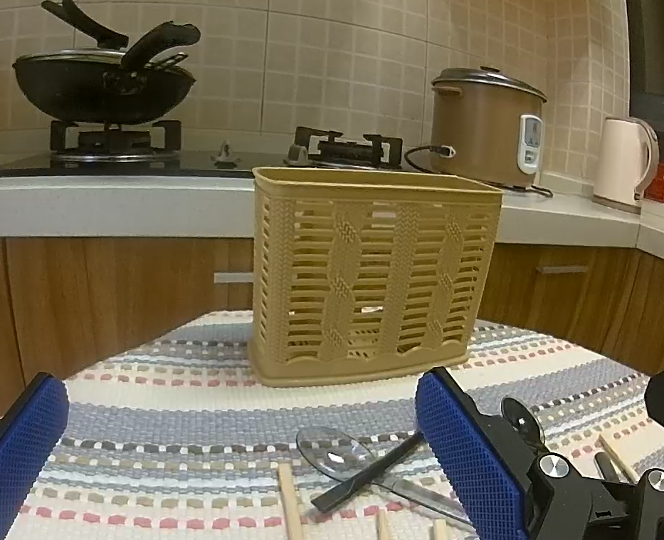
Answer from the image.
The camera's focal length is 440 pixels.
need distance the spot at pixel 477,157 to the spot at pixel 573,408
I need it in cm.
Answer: 68.0 cm
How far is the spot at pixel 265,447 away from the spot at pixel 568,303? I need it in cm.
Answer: 69.1 cm
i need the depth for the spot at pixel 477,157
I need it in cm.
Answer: 88.2 cm
